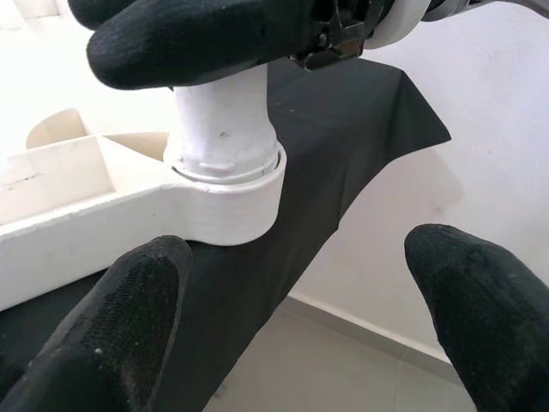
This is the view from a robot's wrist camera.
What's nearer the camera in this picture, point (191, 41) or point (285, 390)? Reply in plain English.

It looks like point (191, 41) is nearer.

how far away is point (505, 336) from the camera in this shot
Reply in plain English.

64 mm.

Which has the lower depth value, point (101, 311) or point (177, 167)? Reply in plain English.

Point (101, 311) is closer to the camera.

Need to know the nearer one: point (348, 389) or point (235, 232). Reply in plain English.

The nearer one is point (235, 232).

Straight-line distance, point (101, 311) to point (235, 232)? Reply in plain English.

The distance is about 132 mm.

